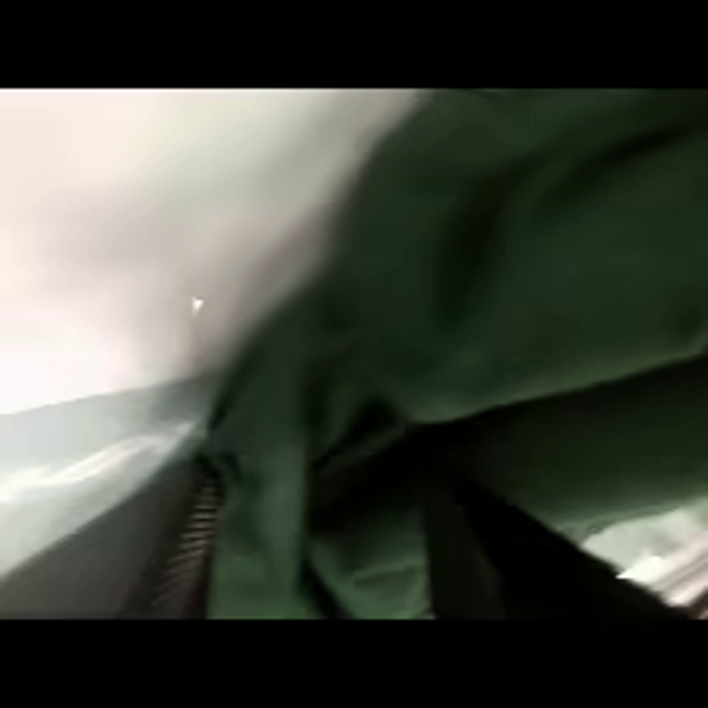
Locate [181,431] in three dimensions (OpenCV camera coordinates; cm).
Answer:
(-3.4, 1.5, 17.3)

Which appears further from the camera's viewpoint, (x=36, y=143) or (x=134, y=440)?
(x=134, y=440)

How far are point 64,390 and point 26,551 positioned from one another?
48mm

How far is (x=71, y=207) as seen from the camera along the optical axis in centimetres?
12.4

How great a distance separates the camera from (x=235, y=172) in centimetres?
13.6

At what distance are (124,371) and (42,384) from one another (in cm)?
1.6

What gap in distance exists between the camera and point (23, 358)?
13.9cm

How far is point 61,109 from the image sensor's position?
0.375 ft

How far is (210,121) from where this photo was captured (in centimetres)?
12.8

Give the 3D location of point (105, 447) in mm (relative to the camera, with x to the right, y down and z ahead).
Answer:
(-48, 17, 164)

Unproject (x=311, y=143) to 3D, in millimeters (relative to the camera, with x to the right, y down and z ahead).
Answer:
(-3, -41, 141)

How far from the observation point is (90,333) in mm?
142

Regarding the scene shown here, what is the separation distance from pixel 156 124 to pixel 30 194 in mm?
23

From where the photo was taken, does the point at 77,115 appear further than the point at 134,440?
No

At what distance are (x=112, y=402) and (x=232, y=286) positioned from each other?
0.114 ft

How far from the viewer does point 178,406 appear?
167 millimetres

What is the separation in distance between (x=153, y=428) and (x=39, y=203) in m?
0.062

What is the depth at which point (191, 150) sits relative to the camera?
12.9 cm

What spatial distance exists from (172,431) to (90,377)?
0.028 m

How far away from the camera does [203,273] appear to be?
147mm
